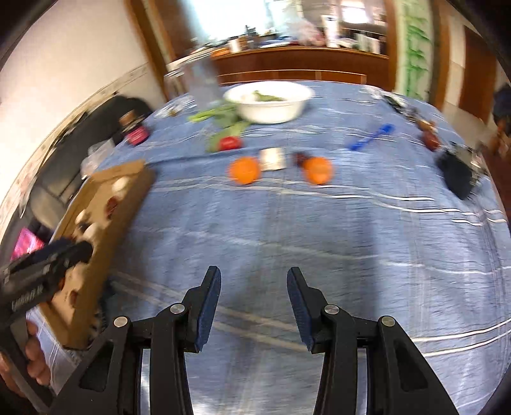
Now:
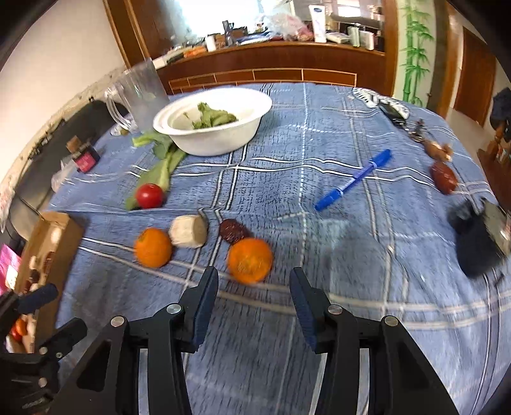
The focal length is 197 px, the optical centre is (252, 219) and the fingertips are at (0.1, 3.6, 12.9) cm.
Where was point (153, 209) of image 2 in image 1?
[236, 150]
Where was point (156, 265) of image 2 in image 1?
[251, 179]
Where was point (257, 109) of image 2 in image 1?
[299, 95]
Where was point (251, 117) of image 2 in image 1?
[297, 99]
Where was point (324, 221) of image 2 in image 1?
[356, 153]
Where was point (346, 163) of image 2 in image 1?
[362, 130]
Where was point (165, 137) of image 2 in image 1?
[229, 111]
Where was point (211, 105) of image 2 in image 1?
[262, 92]
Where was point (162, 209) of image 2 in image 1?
[244, 150]
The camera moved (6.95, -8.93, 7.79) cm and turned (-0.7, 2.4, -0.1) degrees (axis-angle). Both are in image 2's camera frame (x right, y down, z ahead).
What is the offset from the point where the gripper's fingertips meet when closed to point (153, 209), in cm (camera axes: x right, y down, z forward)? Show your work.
In image 1: (236, 150)
Lens distortion: too large to triangulate
Estimated depth ~ 18.3 cm
Right of the camera ~ -10.2 cm
Down from the camera ~ -1.1 cm
Offset = (right, down, depth) - fingertips = (-10.2, -1.1, 18.3) - (0.1, 3.6, 12.9) = (-10.3, -4.7, 5.4) cm
Would the fingertips close on that exact spot? no
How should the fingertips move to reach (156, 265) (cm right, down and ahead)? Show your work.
In image 1: (251, 179)
Lens distortion: large, but it has little effect on this depth
Without the rotation = (251, 179) rotated by (0.7, -2.4, 0.1) degrees = (243, 176)
Parallax in y = 176 - 265 = -89 px
Pixels from centre = 176 - 219 = -43 px
Depth = (focal length * move down - pixels from centre * move ahead) / parallax = (197 * (-8.93) - (-43) * 7.79) / (-89) = (-1759.21 - (-334.97)) / (-89) = -1424.24 / (-89) = 16.0 cm
Right of the camera ~ -8.7 cm
Down from the camera ~ 4.2 cm
Offset = (right, down, depth) - fingertips = (-8.7, 4.2, 16.0) - (0.1, 3.6, 12.9) = (-8.8, 0.6, 3.1) cm
Would the fingertips close on that exact spot? no
